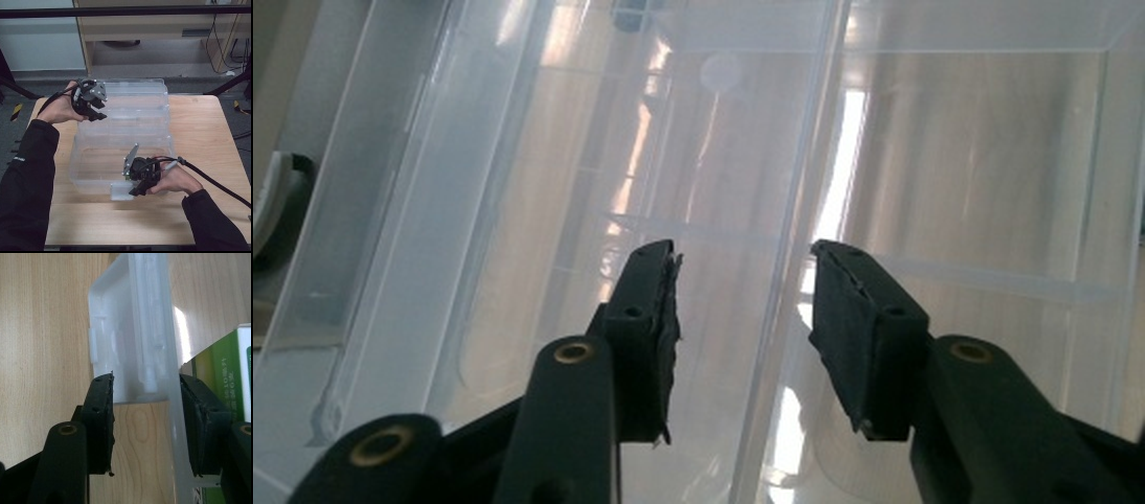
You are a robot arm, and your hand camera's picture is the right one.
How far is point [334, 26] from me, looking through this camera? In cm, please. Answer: 152.1 centimetres
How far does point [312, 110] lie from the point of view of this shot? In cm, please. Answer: 148.2 centimetres
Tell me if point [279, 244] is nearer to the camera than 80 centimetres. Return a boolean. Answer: false
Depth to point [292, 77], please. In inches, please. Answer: 39.4 inches
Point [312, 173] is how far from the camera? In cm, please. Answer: 141.9 centimetres
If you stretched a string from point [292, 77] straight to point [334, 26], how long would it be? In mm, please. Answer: 719 millimetres
